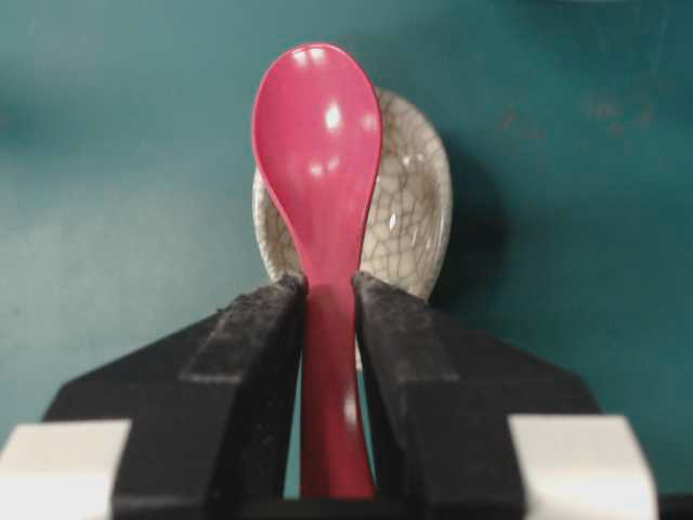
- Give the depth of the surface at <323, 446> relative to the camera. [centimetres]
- Maybe 14.4cm.
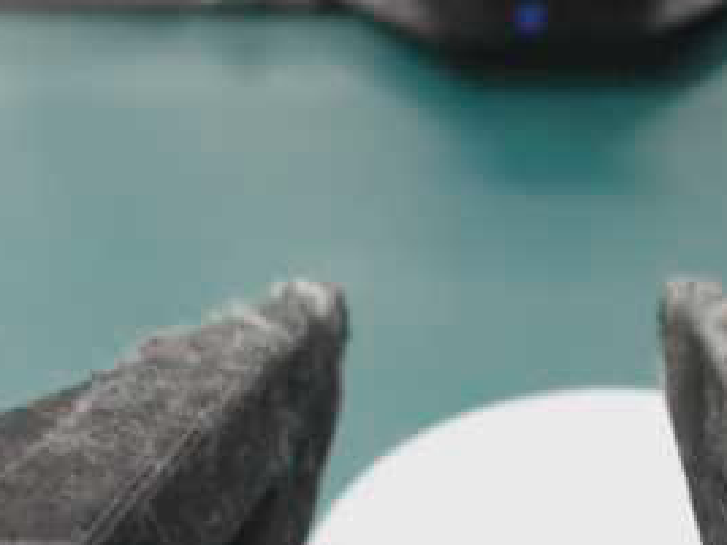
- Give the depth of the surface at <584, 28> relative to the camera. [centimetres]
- Maybe 73.1cm.
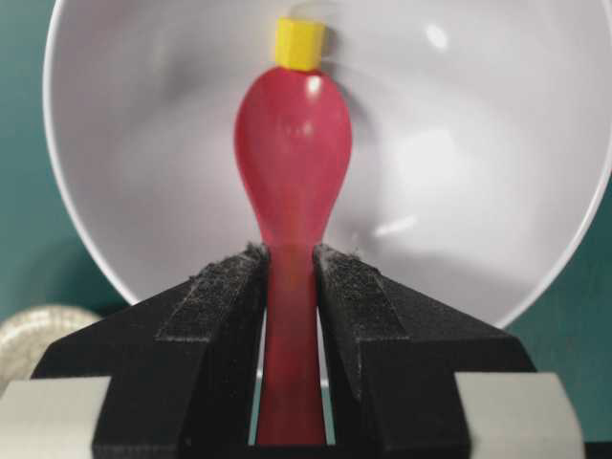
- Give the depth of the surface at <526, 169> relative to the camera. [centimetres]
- Maybe 19.0cm.
